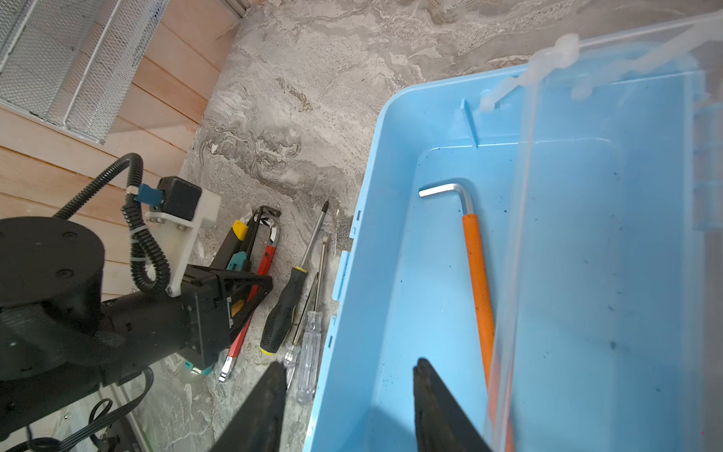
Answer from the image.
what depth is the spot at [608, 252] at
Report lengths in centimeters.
17.7
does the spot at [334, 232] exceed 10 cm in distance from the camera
Yes.
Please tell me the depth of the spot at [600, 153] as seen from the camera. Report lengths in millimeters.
192
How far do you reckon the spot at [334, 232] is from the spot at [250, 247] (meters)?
0.130
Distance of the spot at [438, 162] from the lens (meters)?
0.245
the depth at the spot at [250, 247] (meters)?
0.347
